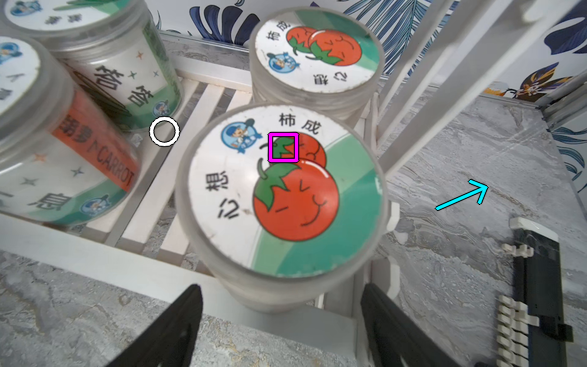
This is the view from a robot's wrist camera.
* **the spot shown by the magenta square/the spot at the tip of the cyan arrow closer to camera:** the spot shown by the magenta square
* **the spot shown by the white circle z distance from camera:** 0.198 meters
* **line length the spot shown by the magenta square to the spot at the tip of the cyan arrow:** 0.427 meters
